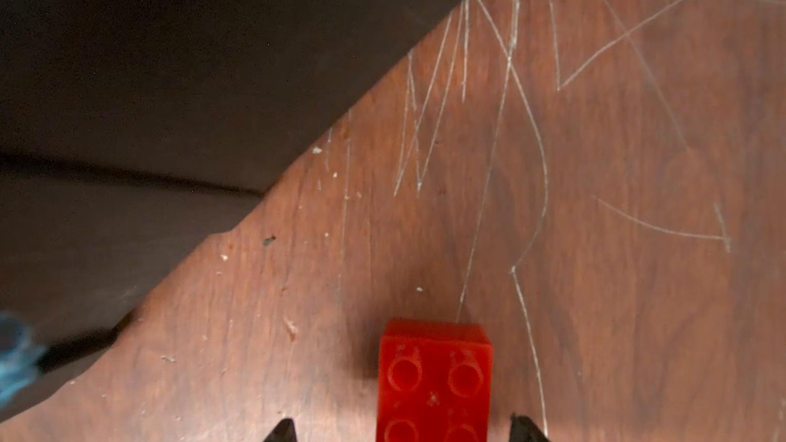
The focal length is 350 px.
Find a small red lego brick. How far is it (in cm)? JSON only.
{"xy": [432, 404], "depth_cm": 9.8}
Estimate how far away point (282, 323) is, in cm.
12.1
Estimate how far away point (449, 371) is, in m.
0.098
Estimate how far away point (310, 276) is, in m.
0.119
